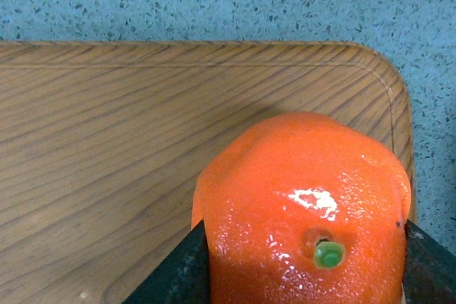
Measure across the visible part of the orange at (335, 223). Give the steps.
Physical size ≈ 5.4 cm
Endpoints: (208, 244), (409, 211)
Size in pixels = √((409 − 208)² + (244 − 211)²) = 204 px
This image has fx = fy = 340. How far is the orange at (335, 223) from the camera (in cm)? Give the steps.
Distance from the camera = focal length × physical size ÷ size in pixels = 340 × 5.4 ÷ 204 = 9.0 cm
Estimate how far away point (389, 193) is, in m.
0.09
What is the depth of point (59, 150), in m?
0.14
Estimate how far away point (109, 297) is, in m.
0.14
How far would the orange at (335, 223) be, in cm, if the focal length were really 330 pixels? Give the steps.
Distance from the camera = focal length × physical size ÷ size in pixels = 330 × 5.4 ÷ 204 = 8.7 cm
